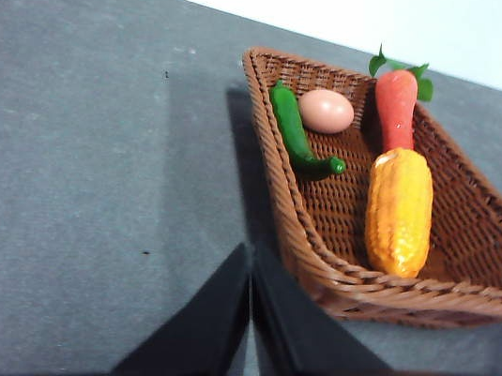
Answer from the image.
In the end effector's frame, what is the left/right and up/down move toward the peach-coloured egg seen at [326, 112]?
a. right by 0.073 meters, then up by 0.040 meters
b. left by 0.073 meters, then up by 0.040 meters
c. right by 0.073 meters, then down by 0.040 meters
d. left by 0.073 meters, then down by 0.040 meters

c. right by 0.073 meters, then down by 0.040 meters

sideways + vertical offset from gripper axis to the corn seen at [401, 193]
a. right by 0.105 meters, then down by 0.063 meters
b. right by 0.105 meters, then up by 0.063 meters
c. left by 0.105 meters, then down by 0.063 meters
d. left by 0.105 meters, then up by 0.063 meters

a. right by 0.105 meters, then down by 0.063 meters

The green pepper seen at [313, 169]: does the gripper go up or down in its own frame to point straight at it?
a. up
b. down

b. down

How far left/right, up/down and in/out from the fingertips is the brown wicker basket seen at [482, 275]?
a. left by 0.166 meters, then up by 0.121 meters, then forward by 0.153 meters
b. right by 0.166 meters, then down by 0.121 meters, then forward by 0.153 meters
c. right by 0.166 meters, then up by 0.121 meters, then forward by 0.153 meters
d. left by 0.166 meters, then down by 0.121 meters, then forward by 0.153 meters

b. right by 0.166 meters, then down by 0.121 meters, then forward by 0.153 meters

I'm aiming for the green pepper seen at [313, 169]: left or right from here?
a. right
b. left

a. right

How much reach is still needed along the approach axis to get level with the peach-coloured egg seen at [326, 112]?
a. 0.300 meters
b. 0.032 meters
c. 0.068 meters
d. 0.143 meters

a. 0.300 meters

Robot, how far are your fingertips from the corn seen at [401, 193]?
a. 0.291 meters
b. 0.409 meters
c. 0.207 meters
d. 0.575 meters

c. 0.207 meters

